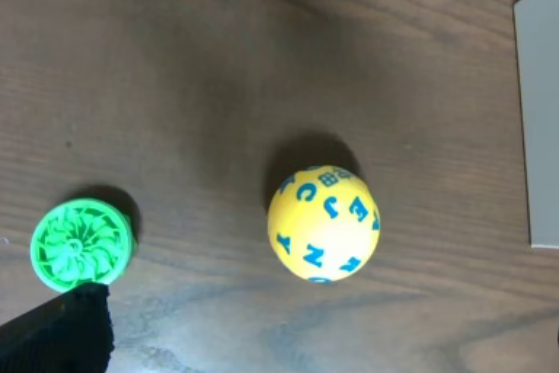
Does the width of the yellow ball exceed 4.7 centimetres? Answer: Yes.
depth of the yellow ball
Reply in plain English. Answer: About 25.0 centimetres from the camera.
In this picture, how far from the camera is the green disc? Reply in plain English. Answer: Somewhere near 25.5 centimetres.
